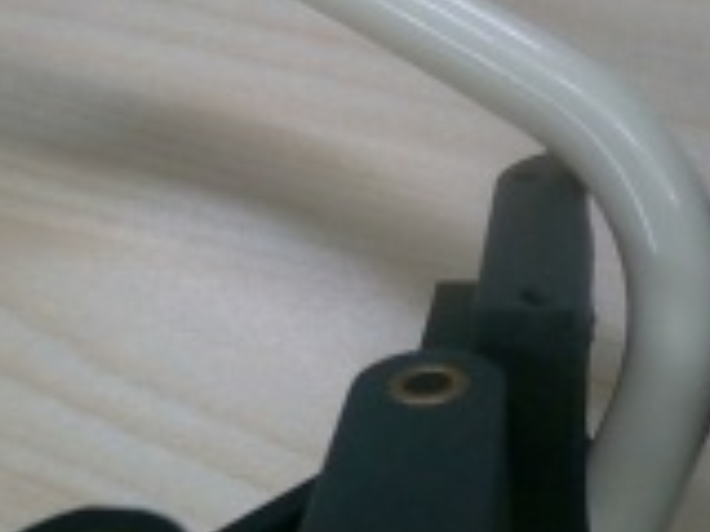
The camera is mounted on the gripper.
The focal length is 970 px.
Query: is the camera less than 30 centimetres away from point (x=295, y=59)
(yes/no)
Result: yes
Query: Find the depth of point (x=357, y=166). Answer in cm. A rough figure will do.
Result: The camera is 16 centimetres from point (x=357, y=166).
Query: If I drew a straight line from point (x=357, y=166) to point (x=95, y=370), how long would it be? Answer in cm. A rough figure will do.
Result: Approximately 5 centimetres.
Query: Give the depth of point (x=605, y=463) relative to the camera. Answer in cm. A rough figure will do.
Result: About 9 centimetres.
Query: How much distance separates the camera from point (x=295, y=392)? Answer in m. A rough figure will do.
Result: Somewhere near 0.15 metres.
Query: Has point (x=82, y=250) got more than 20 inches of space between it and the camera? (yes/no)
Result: no
